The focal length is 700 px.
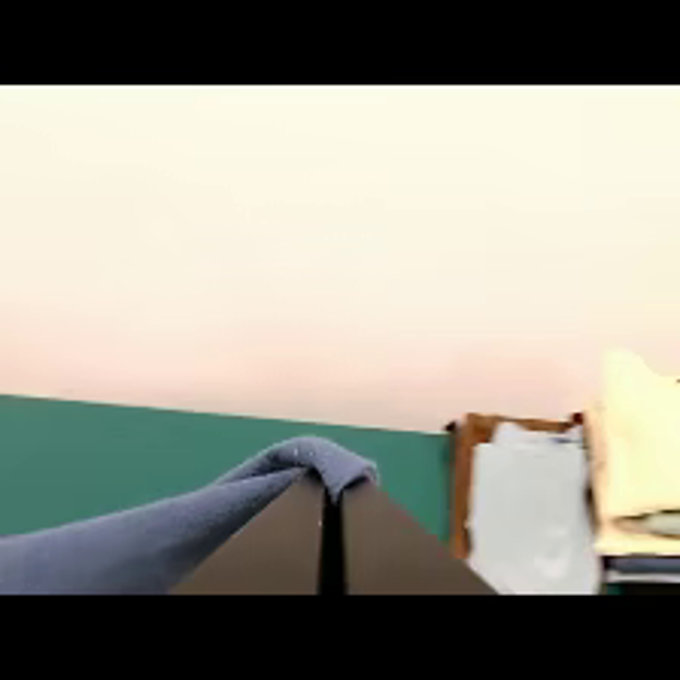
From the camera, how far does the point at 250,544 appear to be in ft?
0.395

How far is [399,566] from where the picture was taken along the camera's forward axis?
111mm

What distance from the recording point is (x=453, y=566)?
11.1cm

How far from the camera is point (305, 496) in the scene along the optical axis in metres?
0.145

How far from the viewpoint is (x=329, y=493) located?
0.151 m

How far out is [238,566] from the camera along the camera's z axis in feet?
0.368

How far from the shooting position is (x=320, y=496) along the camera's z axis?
0.481 feet

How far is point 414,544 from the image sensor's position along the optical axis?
11.9 centimetres
